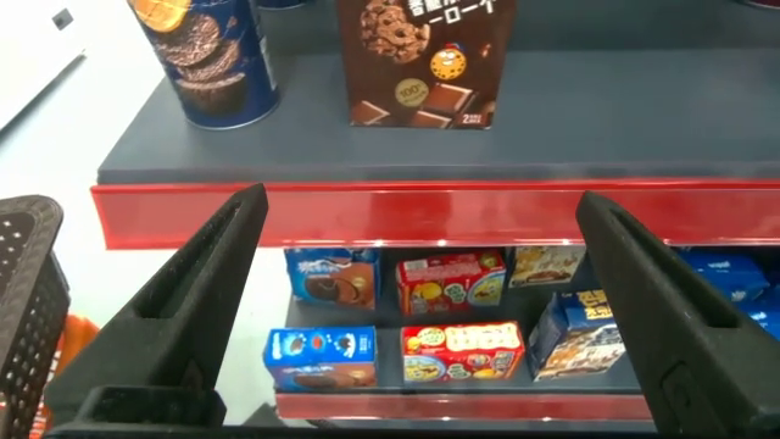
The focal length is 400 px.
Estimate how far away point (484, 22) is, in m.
0.189
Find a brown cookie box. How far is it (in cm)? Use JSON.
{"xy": [421, 61], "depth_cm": 20.6}
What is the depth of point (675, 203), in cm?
22.1
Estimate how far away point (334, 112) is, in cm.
25.4
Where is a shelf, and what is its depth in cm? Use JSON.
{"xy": [611, 146], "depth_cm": 22.9}
